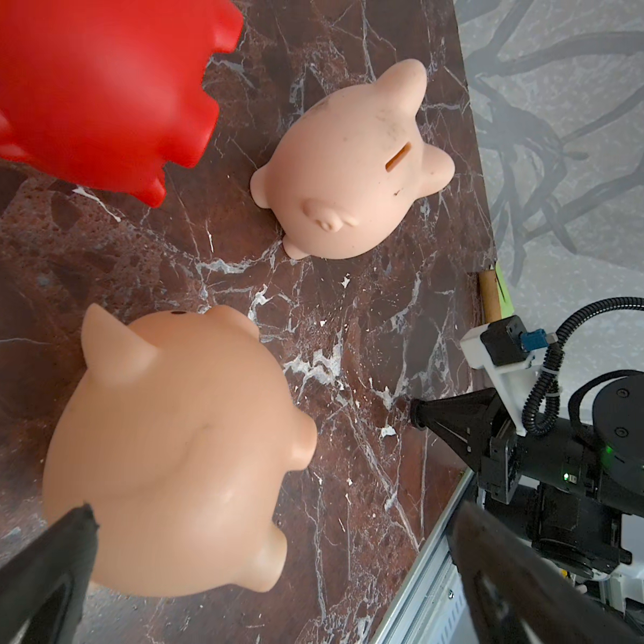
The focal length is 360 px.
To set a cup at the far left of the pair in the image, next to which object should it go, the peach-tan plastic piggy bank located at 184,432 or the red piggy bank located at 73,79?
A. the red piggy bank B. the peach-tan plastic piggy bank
A.
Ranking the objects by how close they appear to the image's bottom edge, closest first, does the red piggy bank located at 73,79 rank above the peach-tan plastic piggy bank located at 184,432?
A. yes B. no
B.
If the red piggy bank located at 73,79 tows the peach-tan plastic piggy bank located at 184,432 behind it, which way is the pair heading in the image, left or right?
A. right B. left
B.
